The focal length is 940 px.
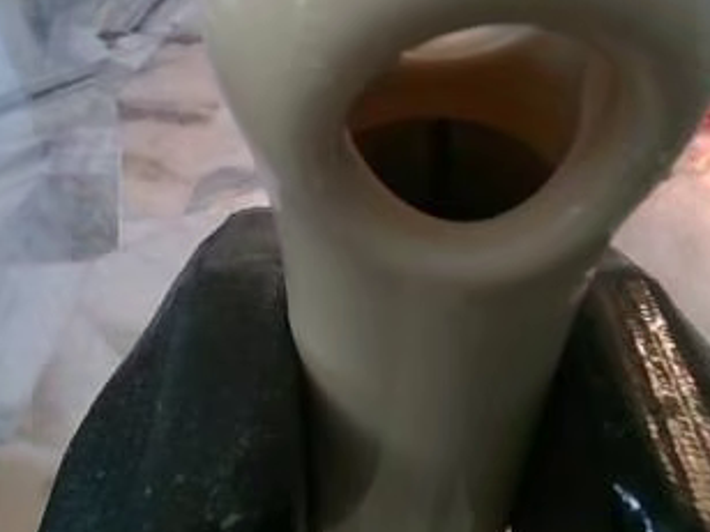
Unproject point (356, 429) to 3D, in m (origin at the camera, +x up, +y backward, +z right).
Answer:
(-0.012, -0.071, 0.000)

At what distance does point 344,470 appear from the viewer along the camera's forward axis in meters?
0.076

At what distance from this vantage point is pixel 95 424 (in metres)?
0.072

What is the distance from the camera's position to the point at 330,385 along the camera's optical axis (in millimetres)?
69

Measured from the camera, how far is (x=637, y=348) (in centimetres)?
7.4

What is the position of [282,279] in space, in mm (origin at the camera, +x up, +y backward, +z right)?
(-1, -71, -5)

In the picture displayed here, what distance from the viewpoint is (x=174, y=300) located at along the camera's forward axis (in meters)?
0.078

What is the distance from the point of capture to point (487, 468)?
0.248 ft

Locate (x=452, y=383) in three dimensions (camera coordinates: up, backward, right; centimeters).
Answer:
(-0.8, -6.5, 0.7)

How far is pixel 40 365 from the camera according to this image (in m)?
1.210

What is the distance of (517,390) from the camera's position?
6.9 cm

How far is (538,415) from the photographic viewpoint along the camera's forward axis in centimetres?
7.7
